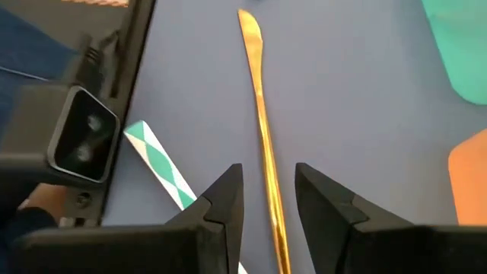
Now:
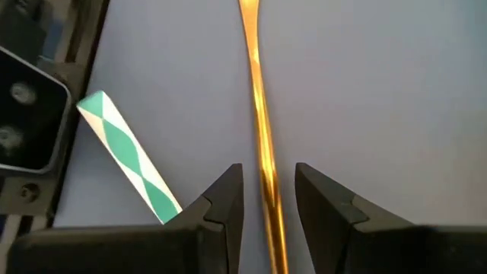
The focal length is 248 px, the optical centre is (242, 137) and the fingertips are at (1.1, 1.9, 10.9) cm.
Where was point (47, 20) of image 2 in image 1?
[102, 68]
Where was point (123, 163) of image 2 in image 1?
[161, 176]
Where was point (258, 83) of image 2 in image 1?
[262, 113]
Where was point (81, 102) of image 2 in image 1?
[126, 129]
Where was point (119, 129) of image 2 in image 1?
[157, 150]
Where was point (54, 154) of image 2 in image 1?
[107, 169]
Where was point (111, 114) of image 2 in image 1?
[151, 138]
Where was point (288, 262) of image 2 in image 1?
[290, 261]
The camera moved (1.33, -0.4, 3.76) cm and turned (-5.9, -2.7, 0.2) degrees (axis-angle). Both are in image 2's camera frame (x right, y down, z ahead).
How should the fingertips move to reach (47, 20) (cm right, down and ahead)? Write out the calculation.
Match in image 1: (102, 68)
Lens distortion: small
Without the rotation = (102, 68) rotated by (5.9, 2.7, -0.2) degrees = (112, 42)
Disparity in x = 112 - 47 = 65 px
Pixels from centre = 112 - 242 = -130 px
Depth = (focal length * move right - pixels from centre * move ahead) / disparity = (248 * 1.33 - (-130) * 3.76) / 65 = (329.84 - (-488.8)) / 65 = 818.64 / 65 = 12.6 cm
Right of the camera = (x - centre x) * depth / focal length = (47 - 242) * 12.6 / 248 = -9.9 cm
Down from the camera = (y - centre y) * depth / focal length = (20 - 137) * 12.6 / 248 = -5.9 cm
Offset = (right, down, depth) - fingertips = (-9.9, -5.9, 12.6) - (1.1, 1.9, 10.9) = (-11.0, -7.8, 1.7) cm
Would closing now pinch that exact spot? no
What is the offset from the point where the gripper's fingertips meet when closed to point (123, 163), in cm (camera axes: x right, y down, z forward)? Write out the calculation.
Match in image 1: (161, 176)
Lens distortion: small
Without the rotation = (161, 176) rotated by (5.9, 2.7, -0.2) degrees = (175, 150)
Disparity in x = 175 - 123 = 52 px
Pixels from centre = 175 - 242 = -67 px
Depth = (focal length * move right - pixels from centre * move ahead) / disparity = (248 * 1.33 - (-67) * 3.76) / 52 = (329.84 - (-251.92)) / 52 = 581.76 / 52 = 11.2 cm
Right of the camera = (x - centre x) * depth / focal length = (123 - 242) * 11.2 / 248 = -5.4 cm
Down from the camera = (y - centre y) * depth / focal length = (163 - 137) * 11.2 / 248 = 1.2 cm
Offset = (right, down, depth) - fingertips = (-5.4, 1.2, 11.2) - (1.1, 1.9, 10.9) = (-6.5, -0.7, 0.3) cm
Would closing now pinch that exact spot? no
